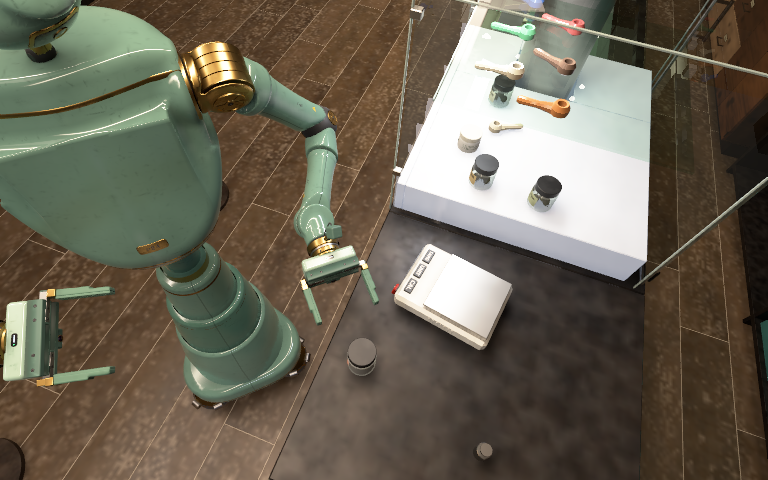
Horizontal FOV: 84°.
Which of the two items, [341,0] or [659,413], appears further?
[341,0]

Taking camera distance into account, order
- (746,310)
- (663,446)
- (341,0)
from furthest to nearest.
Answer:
(341,0) → (746,310) → (663,446)

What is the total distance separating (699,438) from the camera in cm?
190.4

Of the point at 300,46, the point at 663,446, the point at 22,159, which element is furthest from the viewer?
the point at 300,46

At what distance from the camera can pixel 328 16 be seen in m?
3.527

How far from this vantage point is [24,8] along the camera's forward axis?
1.698 ft

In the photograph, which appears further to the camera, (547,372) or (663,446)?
(663,446)

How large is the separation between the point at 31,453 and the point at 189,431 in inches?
24.04

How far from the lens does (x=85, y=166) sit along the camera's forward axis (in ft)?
2.401

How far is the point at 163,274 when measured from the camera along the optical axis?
1201 millimetres

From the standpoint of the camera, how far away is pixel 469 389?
893mm

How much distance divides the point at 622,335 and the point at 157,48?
1094mm

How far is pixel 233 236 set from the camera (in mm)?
2335

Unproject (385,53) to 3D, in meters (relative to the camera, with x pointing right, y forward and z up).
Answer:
(0.012, 3.300, 1.436)

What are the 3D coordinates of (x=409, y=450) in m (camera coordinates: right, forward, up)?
(0.049, 0.824, -0.405)

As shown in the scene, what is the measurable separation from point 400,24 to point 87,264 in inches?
112.08

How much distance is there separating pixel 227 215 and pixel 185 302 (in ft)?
4.117

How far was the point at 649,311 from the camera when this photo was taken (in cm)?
223.0

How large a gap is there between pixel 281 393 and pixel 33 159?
57.88 inches

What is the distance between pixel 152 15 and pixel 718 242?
428.5 cm

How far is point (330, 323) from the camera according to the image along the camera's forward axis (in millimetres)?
2098

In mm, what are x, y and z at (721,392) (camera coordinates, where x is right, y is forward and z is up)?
(1593, 2022, -720)

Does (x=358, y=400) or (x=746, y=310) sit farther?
(x=746, y=310)
